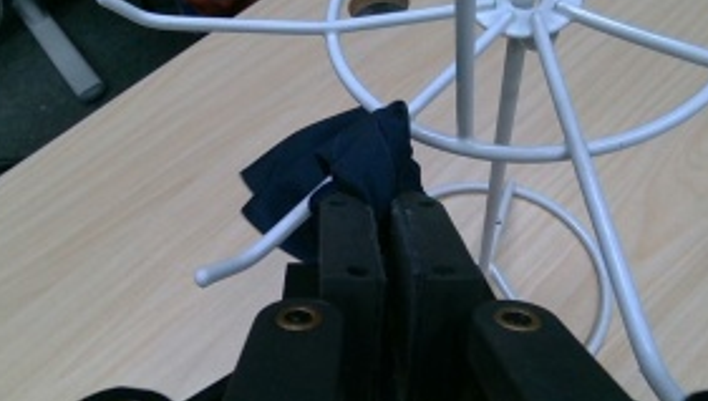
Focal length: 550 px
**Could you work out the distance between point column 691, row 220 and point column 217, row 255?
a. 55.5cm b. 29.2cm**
b

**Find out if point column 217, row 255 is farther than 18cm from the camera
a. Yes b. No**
a

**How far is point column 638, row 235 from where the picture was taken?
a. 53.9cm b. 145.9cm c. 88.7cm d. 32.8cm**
d

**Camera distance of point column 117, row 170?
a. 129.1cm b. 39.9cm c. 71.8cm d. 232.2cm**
b

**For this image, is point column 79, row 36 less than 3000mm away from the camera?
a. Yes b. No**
a

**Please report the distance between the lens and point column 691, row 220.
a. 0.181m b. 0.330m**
b

